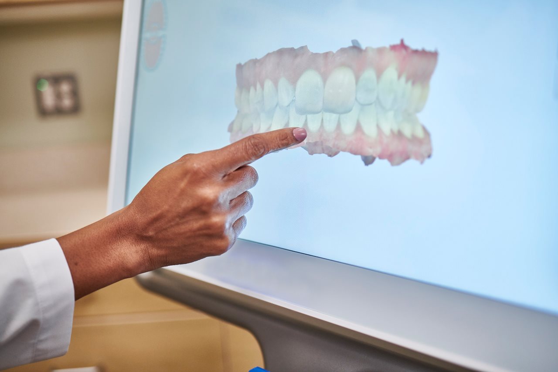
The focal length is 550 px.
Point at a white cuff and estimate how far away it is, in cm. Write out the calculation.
Position in the image: (51, 297)
Edges: (45, 240), (57, 355)
Apparent size = √((57 − 45)² + (355 − 240)²) = 116 px
Physical size ≈ 10.5 cm
Depth = focal length × physical size ÷ apparent size = 550 × 10.5 ÷ 116 = 49.8 cm
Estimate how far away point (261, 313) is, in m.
0.55
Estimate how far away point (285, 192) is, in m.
0.53
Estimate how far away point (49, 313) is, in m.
0.50
